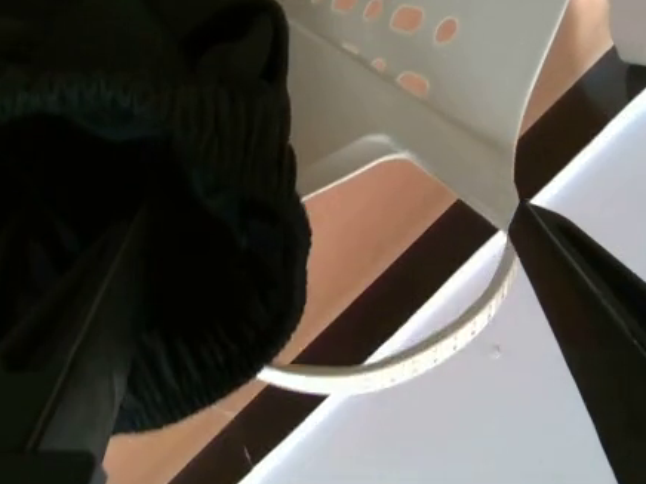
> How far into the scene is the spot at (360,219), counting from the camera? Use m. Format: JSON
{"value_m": 0.677}
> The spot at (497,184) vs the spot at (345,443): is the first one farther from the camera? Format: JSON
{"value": false}
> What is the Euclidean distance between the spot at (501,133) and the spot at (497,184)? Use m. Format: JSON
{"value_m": 0.025}
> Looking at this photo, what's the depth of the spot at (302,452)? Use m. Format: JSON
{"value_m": 0.675}
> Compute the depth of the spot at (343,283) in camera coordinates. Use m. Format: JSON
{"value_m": 0.726}
